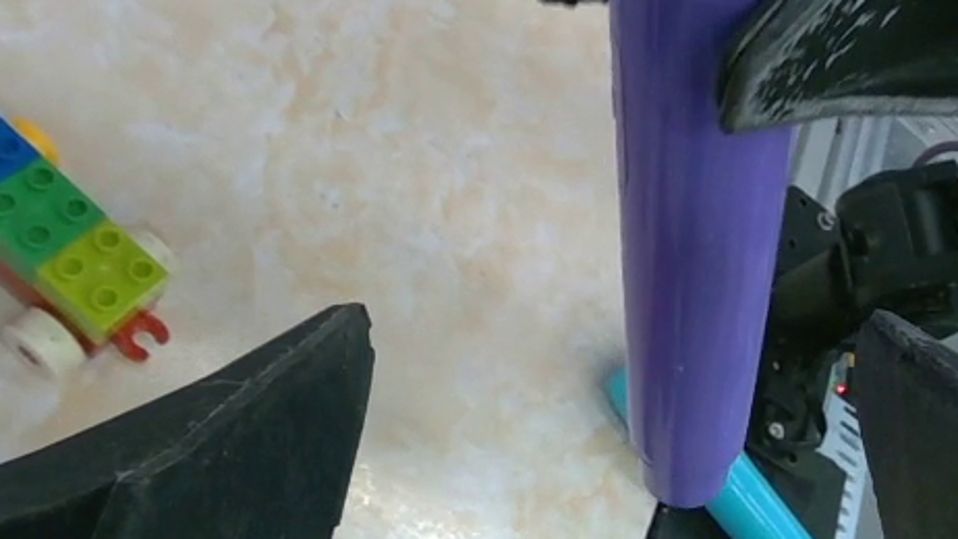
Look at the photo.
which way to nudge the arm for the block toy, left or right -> Left
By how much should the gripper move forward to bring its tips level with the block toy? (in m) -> 0.123 metres
